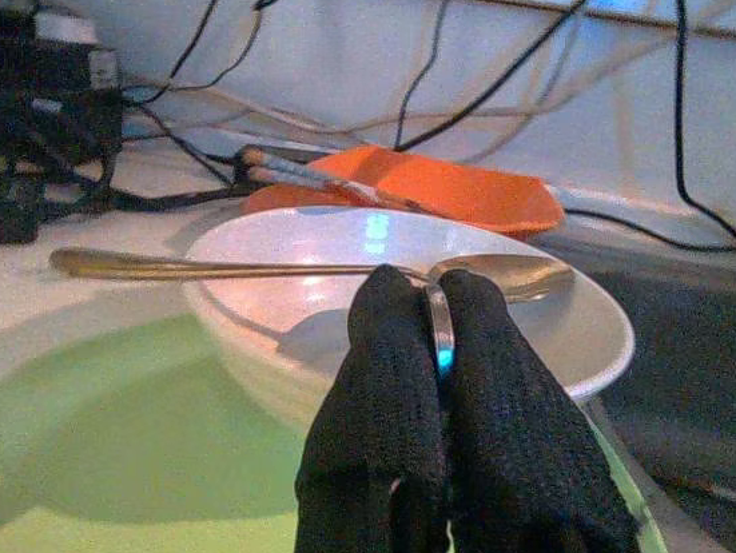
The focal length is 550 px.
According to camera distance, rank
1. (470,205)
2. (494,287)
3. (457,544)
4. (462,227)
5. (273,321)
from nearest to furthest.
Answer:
(457,544)
(494,287)
(273,321)
(462,227)
(470,205)

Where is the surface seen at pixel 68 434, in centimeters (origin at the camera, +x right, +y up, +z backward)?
(-10.7, -5.6, -19.6)

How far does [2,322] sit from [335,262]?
0.17 m

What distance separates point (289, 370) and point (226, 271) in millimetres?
72

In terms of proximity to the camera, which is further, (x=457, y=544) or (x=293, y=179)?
(x=293, y=179)

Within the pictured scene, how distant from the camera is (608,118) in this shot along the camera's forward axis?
50.8 centimetres

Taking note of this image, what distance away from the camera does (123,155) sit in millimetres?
551

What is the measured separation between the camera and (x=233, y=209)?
1.525 ft

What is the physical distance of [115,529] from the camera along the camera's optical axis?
16.9 cm

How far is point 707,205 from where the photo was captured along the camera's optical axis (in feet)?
1.73

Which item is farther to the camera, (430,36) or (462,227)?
(430,36)

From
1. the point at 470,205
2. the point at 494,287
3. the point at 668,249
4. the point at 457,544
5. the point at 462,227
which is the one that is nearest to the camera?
the point at 457,544

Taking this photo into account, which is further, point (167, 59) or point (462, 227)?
point (167, 59)

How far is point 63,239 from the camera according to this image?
0.38 meters

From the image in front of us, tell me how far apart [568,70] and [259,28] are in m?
0.30

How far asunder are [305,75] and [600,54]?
28.1 cm

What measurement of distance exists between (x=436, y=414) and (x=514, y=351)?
16 millimetres

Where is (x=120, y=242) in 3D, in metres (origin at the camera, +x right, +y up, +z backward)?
(-0.176, 0.024, -0.387)

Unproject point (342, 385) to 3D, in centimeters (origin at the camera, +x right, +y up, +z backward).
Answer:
(-0.3, -1.4, -7.1)

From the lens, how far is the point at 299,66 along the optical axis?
539 mm

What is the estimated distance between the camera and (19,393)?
0.673ft

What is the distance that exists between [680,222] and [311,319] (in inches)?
17.95

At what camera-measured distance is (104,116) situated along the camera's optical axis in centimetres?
53.2
